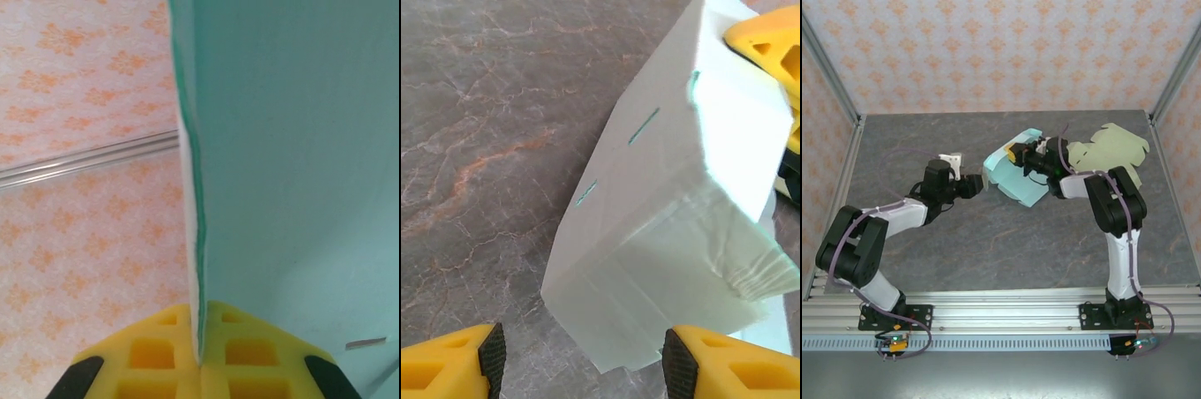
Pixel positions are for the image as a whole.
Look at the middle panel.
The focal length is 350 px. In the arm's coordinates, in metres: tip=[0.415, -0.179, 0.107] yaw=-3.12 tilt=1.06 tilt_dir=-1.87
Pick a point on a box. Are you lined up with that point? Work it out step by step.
Box: pixel (672, 222)
Where the gripper would land if it went straight down: (492, 371)
Offset right in the picture ≈ 0.018 m
Offset up in the picture ≈ 0.031 m
Picture right, in the arm's axes = (cos(yaw), sin(yaw)) = (cos(-3.12), sin(-3.12)) = (-1.000, -0.022)
Picture up, in the arm's axes = (-sin(yaw), cos(yaw)) = (0.022, -1.000)
Move = offset right × picture right + offset up × picture up = 0.018 × (-1.000, -0.022) + 0.031 × (0.022, -1.000) = (-0.017, -0.031) m
New position = tip + move = (0.415, -0.179) + (-0.017, -0.031) = (0.398, -0.210) m
Distance to move = √((-0.017)² + (-0.031)²) = 0.035 m
Lined up (within 0.02 m)? 0.035 ≥ 0.02, so no
